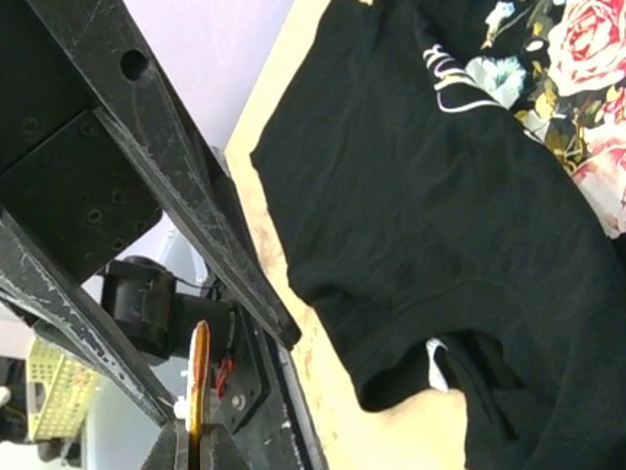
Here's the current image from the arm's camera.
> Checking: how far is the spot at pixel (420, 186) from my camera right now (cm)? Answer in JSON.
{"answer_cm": 38.9}
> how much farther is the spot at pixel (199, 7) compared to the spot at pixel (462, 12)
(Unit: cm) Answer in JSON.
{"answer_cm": 26.0}
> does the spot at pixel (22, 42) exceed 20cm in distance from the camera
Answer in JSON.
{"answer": false}
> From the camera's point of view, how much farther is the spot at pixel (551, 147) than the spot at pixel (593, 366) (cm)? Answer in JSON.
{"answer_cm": 14.0}
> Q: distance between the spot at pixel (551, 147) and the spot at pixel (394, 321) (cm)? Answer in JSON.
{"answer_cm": 13.0}
